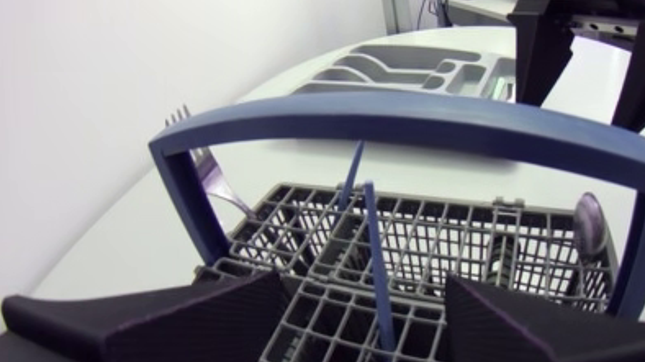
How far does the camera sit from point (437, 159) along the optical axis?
44.2 centimetres

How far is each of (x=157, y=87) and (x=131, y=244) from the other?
1.047ft

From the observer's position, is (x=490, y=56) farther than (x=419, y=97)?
Yes

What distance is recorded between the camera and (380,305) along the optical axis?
0.156 metres

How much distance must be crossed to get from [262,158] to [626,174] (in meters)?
0.510

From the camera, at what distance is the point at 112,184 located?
0.587 m

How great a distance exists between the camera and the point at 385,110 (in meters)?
0.102

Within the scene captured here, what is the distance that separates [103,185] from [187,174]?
50.5 cm

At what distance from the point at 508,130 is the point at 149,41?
27.14 inches

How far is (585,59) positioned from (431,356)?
742mm

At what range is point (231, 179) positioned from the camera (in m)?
0.531

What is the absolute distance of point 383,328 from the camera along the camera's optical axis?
15.1 centimetres

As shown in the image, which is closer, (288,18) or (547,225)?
(547,225)

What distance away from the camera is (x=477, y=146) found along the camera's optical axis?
0.303 feet

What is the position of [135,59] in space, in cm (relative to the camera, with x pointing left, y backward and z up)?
(34.8, -59.1, 21.5)

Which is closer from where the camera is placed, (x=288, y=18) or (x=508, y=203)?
(x=508, y=203)

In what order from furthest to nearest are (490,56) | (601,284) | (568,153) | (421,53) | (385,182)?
(421,53) > (490,56) > (385,182) > (601,284) > (568,153)

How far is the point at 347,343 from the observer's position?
0.505 ft

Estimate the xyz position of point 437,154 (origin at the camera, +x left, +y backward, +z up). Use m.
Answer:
(-0.144, -0.450, 0.033)

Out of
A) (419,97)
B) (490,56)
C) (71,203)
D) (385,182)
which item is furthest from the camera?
(490,56)

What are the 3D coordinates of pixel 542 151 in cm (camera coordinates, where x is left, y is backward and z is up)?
(-5.6, -8.3, 0.8)

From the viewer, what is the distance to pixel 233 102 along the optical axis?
81.3cm

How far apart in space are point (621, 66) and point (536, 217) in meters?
0.647
